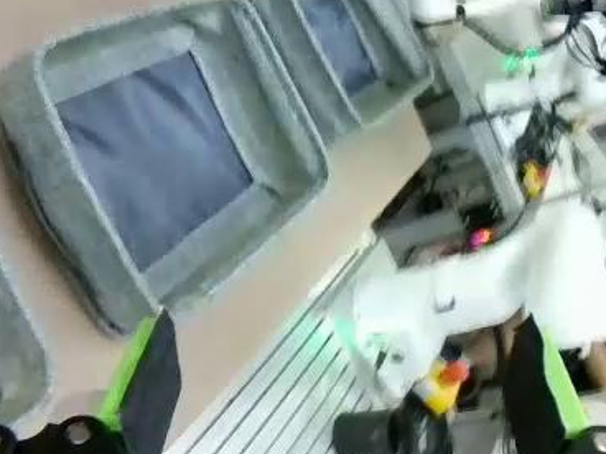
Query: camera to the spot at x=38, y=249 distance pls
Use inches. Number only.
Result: 16.8
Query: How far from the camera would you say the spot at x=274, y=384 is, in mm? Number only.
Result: 772
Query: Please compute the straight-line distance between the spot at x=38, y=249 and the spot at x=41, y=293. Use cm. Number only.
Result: 3.4
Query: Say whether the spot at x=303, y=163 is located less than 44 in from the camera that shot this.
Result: yes
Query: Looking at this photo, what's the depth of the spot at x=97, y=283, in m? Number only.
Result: 0.423
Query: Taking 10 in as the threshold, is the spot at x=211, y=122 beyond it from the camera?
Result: yes
